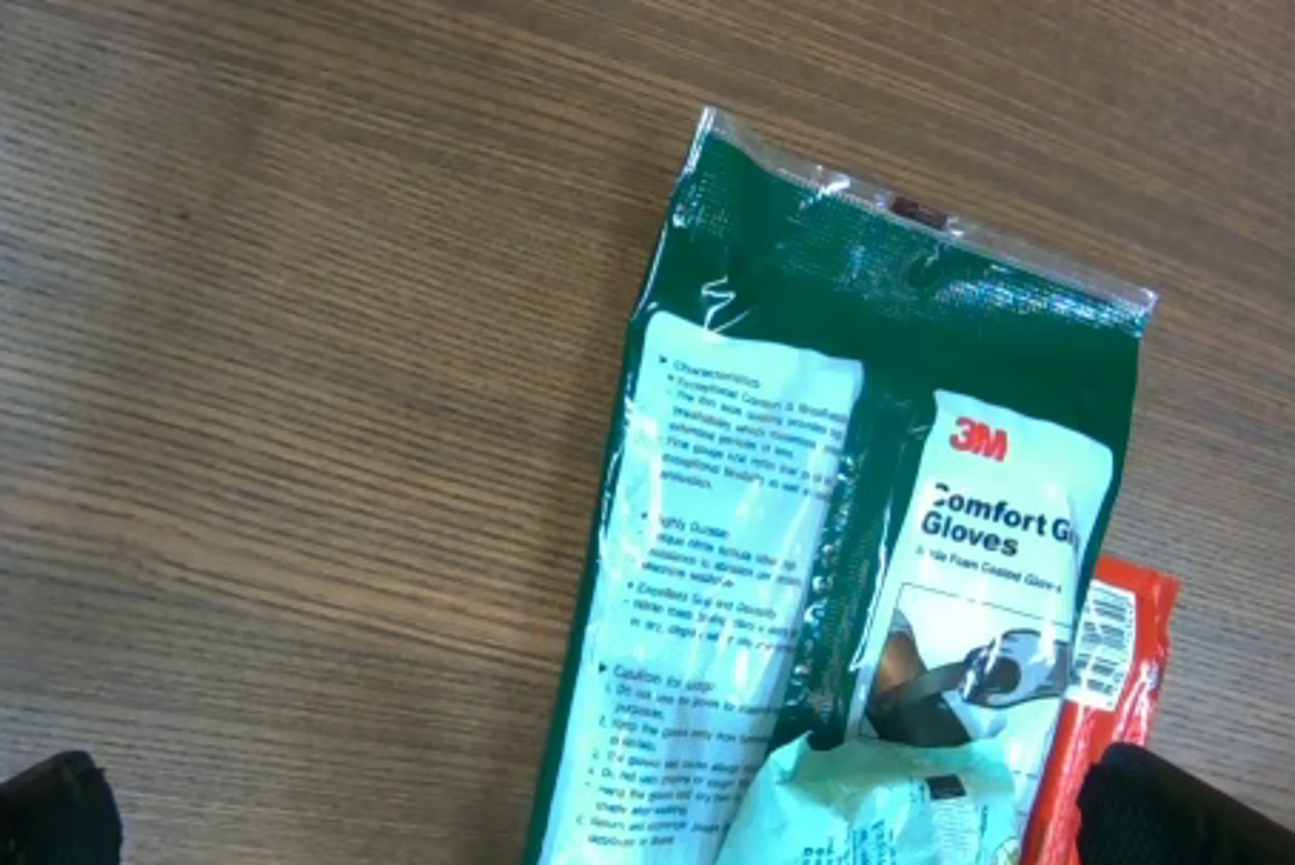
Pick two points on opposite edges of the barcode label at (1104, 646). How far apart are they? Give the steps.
Real span ≈ 3.1 cm
Endpoints: (1093, 707), (1115, 589)
Apparent span = √((1115 − 1093)² + (707 − 589)²) = 120 px
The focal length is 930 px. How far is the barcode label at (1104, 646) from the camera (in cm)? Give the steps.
Distance = focal length × real span ÷ apparent span = 930 × 3.1 ÷ 120 = 24.0 cm
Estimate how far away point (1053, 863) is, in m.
0.236
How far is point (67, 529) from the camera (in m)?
0.182
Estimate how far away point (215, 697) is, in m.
0.190
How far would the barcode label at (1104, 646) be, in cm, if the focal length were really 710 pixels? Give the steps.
Distance = focal length × real span ÷ apparent span = 710 × 3.1 ÷ 120 = 18.3 cm
